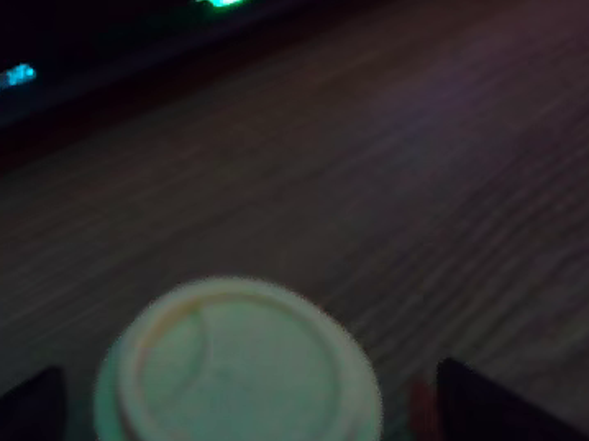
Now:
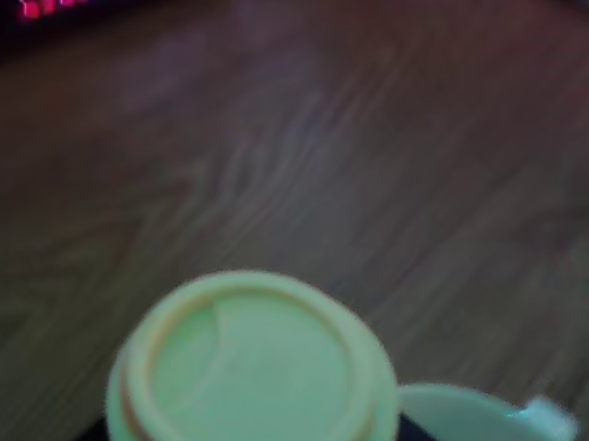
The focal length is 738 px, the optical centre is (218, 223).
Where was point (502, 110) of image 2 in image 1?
out of view
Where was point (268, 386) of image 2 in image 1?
moved
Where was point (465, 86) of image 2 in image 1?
out of view
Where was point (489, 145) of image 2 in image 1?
out of view
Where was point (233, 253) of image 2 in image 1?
out of view
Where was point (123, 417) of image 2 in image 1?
on the gripper
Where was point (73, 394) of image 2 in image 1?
out of view
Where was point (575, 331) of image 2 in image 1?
out of view
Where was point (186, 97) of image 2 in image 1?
out of view
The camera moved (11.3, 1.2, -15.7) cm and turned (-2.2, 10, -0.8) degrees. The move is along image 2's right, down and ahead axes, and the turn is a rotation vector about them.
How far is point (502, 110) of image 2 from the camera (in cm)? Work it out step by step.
Same point in image 1: out of view, so can't triangulate
Estimated depth ≈ 43.8 cm
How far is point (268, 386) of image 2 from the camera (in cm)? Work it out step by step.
Same point in image 1: it moved, so can't triangulate
Estimated depth ≈ 8.8 cm
